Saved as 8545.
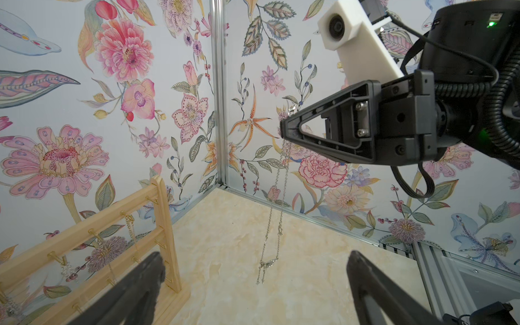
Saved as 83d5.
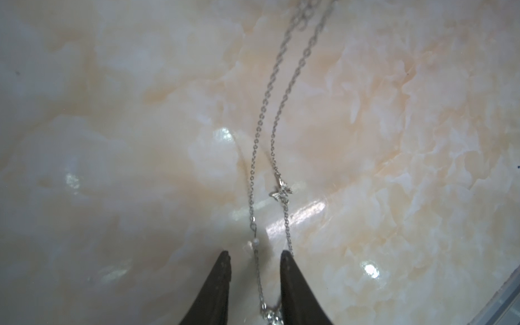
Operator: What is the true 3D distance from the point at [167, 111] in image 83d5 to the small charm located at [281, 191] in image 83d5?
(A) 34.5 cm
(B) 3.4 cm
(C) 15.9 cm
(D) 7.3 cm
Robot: (D)
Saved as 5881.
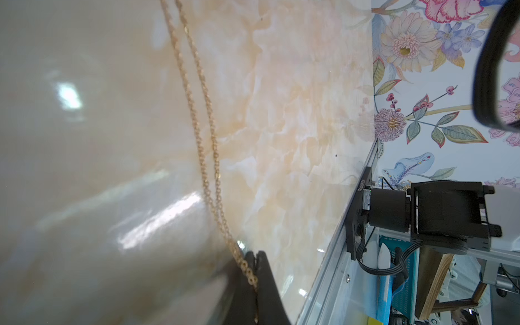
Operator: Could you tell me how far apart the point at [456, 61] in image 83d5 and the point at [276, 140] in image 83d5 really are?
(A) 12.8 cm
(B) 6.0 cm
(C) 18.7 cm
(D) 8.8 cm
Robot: (C)
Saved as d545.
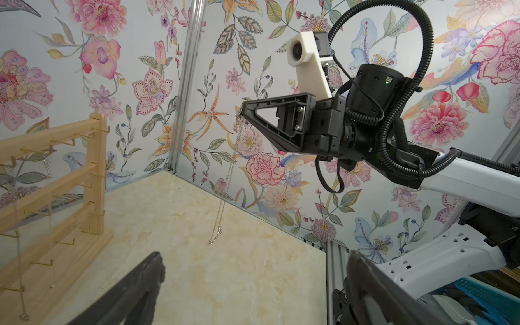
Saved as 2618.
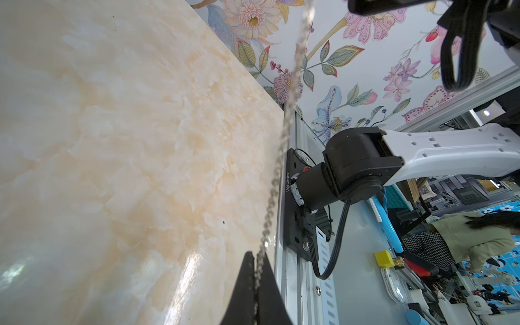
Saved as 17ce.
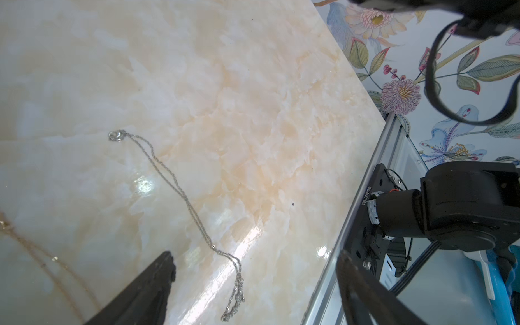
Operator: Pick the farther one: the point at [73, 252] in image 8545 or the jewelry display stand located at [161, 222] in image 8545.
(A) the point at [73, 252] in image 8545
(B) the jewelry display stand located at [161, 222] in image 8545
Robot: (A)
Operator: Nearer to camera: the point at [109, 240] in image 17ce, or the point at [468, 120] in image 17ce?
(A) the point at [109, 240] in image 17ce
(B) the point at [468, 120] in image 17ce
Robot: (A)
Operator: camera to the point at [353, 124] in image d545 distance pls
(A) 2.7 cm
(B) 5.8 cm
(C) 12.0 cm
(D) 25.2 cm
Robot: (D)
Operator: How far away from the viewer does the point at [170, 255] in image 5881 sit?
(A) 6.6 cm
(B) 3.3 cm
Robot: (A)
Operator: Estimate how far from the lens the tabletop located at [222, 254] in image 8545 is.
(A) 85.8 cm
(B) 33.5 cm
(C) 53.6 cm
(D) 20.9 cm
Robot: (C)
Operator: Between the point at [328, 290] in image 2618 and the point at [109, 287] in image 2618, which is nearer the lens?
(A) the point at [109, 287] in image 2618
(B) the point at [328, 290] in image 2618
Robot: (A)
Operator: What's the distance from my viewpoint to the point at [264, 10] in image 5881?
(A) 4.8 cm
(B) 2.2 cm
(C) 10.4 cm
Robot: (C)
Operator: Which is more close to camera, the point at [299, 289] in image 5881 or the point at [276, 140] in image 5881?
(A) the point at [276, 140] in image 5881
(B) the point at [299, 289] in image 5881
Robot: (A)
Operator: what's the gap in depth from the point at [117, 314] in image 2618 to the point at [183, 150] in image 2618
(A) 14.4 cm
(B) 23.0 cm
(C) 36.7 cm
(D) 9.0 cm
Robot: (D)
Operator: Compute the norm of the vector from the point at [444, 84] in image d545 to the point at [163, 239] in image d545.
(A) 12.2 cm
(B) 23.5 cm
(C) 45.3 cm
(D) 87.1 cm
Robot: (D)
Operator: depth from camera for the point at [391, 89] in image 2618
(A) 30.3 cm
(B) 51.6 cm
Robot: (B)
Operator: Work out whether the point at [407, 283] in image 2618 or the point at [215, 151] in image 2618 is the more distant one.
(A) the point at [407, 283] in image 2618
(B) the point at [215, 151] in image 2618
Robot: (A)
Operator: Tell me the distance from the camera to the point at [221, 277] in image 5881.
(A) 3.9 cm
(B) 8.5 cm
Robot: (B)
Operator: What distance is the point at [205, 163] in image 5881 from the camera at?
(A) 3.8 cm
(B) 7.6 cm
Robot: (B)
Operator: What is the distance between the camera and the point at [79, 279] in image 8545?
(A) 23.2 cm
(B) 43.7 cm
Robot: (B)
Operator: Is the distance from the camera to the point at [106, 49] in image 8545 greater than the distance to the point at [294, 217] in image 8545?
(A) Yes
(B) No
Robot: (B)
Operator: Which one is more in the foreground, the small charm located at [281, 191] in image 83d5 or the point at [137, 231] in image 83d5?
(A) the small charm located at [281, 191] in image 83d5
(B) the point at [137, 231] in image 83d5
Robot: (B)
